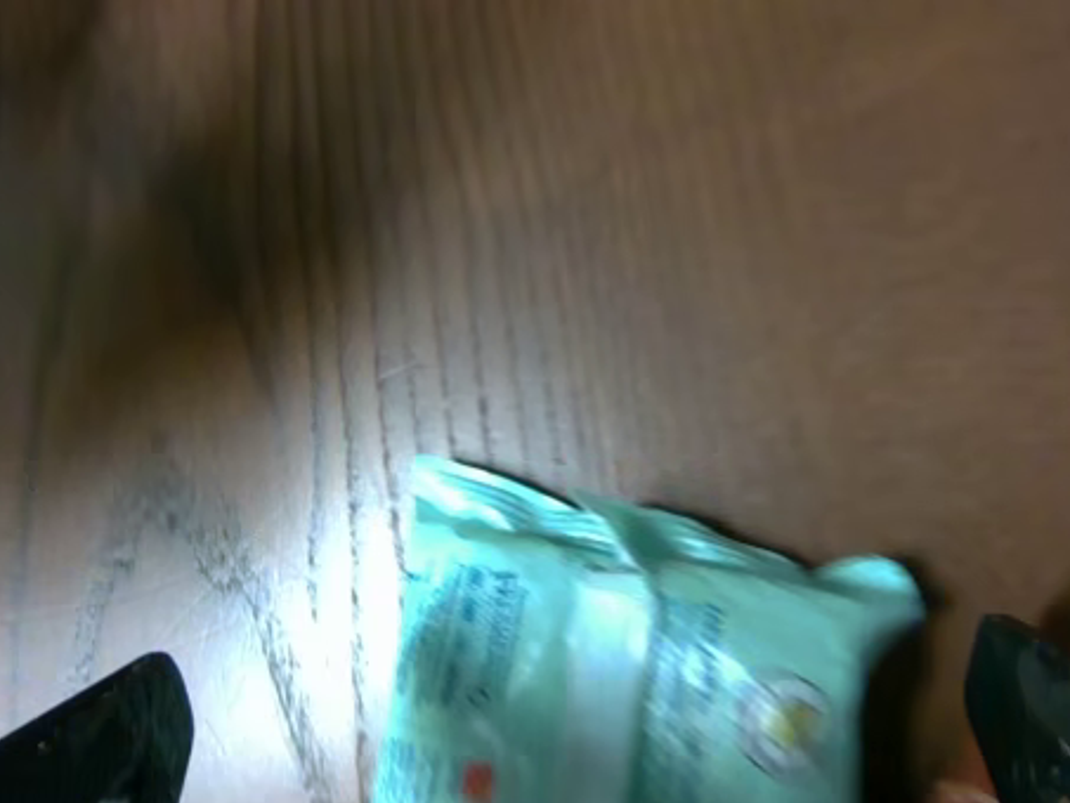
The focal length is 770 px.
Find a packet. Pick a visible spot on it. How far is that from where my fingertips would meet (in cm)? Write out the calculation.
Where the fingertips would meet: at (558, 703), depth ≈ 9.5 cm
Packet: at (638, 660), depth ≈ 10.3 cm
Ahead = object depth - fingertip depth = 10.3 - 9.5 = 0.8 cm
Right of the fingertips ≈ 1.1 cm
Down from the fingertips ≈ -0.3 cm
Total distance = √(ahead² + right² + down²) = √(0.8² + 1.1² + (-0.3)²) = 1.4 cm
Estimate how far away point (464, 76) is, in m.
0.157
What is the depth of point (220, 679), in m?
0.158
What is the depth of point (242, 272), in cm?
16.7
